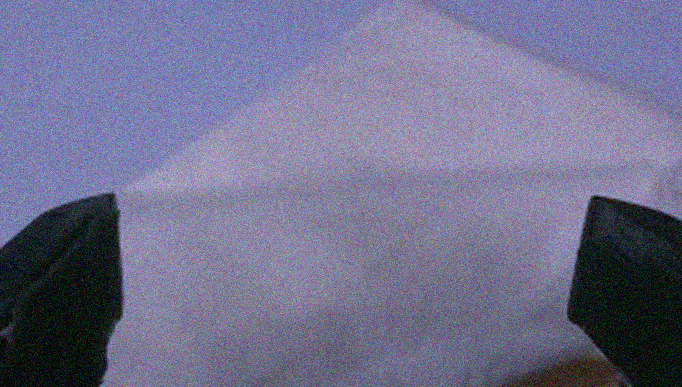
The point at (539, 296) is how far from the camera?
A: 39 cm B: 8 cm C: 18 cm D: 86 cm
C: 18 cm

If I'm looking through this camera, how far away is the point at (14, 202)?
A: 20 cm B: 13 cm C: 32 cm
A: 20 cm

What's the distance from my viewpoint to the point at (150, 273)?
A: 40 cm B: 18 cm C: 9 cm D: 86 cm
B: 18 cm

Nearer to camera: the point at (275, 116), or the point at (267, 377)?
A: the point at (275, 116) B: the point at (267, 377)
B: the point at (267, 377)

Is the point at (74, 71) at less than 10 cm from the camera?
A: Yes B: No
B: No

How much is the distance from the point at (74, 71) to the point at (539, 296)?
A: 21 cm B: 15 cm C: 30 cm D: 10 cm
A: 21 cm

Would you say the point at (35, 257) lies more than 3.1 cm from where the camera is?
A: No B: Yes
B: Yes

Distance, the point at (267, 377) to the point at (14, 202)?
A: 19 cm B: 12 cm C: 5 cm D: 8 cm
B: 12 cm

